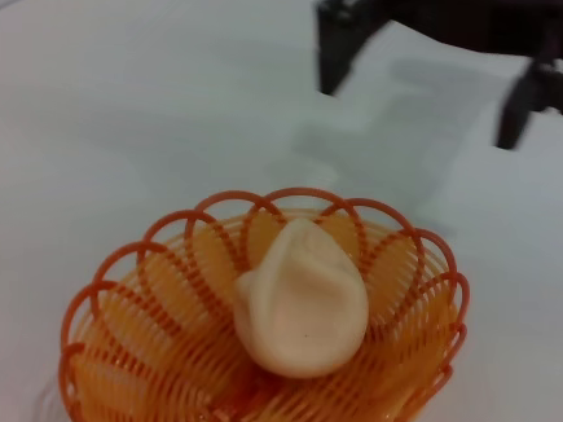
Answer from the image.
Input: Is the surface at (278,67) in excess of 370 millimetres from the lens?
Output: yes
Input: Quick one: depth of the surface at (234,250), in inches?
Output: roughly 13.7 inches
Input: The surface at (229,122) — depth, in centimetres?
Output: roughly 52.9 centimetres
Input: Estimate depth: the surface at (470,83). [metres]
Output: roughly 0.633 metres
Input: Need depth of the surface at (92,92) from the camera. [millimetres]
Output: roughly 541 millimetres
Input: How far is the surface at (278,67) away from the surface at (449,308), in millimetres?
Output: roughly 335 millimetres
